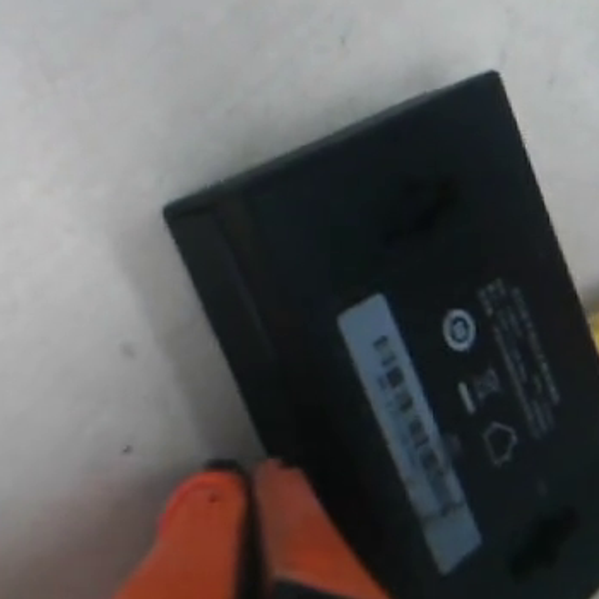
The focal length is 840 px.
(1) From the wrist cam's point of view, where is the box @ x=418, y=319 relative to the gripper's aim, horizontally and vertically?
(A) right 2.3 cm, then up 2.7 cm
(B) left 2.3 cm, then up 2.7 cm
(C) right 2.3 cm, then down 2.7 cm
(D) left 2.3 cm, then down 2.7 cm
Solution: A
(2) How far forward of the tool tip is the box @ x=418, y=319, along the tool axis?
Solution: 1.0 cm.
